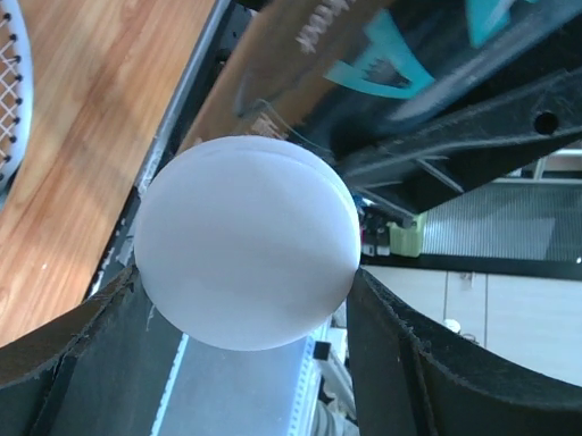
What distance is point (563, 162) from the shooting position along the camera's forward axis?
4.51 m

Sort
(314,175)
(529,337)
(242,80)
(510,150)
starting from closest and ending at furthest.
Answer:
(314,175) → (242,80) → (510,150) → (529,337)

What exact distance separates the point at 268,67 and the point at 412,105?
0.149 feet

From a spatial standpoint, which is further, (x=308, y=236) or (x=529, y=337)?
(x=529, y=337)

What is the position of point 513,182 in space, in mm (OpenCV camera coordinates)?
(2037, -330, 4690)

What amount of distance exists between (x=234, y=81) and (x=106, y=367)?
0.11m

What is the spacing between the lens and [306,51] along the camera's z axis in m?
0.14

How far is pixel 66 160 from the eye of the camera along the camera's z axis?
0.28 metres

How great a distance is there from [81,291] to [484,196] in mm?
4807

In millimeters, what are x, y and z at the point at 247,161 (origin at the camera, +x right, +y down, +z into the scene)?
(-11, -14, 120)

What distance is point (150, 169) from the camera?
363 millimetres

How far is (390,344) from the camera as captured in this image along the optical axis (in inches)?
3.75

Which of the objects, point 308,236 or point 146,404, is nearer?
point 308,236

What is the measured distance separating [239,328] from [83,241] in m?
0.20

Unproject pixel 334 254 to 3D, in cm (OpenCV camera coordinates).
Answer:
(1.1, 1.0, 12.9)

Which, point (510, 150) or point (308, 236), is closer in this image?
point (308, 236)

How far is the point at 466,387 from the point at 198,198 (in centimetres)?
7.8

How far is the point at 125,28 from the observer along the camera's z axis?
13.07 inches

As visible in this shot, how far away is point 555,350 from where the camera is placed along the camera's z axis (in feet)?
12.70

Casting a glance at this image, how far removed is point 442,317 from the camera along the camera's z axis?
424.5 cm

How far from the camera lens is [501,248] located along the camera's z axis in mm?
4412

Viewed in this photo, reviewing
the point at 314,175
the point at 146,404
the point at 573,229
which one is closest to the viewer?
the point at 314,175

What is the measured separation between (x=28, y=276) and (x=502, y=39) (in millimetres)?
252
